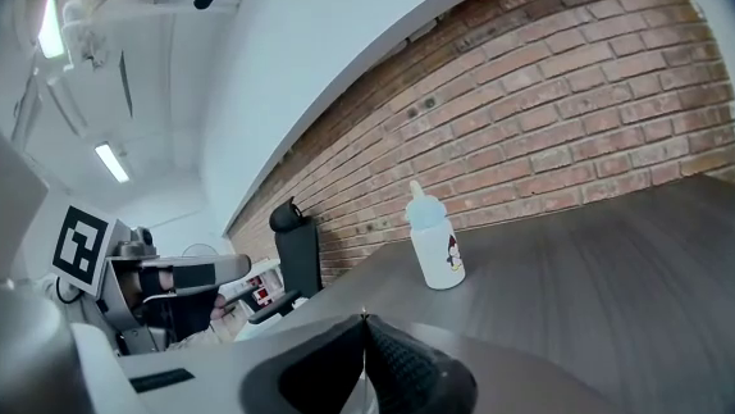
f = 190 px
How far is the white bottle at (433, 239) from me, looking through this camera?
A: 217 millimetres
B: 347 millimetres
B
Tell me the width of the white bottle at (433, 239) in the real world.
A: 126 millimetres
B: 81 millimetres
B
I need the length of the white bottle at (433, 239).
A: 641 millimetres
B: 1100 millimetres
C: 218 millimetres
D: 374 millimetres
C
